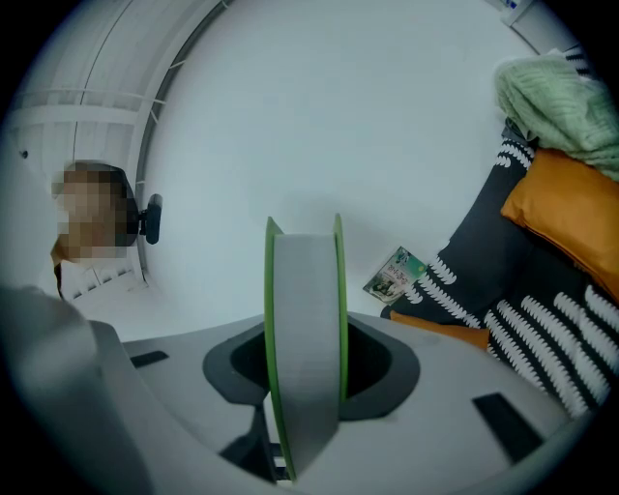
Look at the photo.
I'd like the distance from the camera to the surface at (381,274). [cm] Digits only.
47.5
I want to know how far the surface at (324,227) is from the camera. [cm] Digits only.
52.2
The surface at (253,225) from the surface at (220,124), distance (cm)? Digits only.
52.8
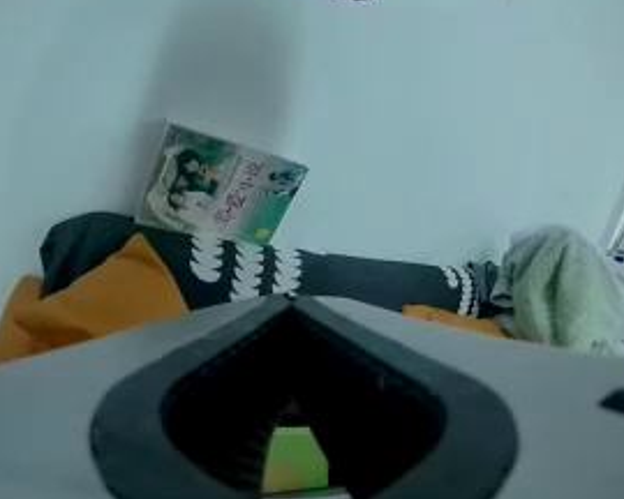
I'd like the distance from the camera to the surface at (255,95). [cm] Digits only.
42.4
I want to know how far the surface at (463,296) is from the camera. [cm] Digits only.
87.0
The surface at (463,296) from the surface at (532,105), distance (cm)? Digits only.
51.0
